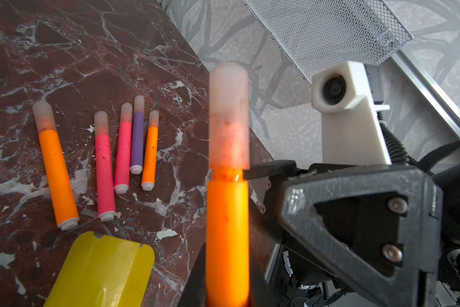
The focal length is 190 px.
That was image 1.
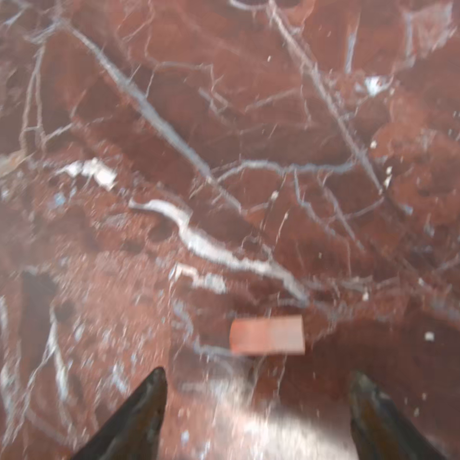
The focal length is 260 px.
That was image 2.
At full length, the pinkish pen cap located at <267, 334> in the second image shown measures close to 4.0 cm.
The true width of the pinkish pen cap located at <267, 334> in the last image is 1.8 cm.
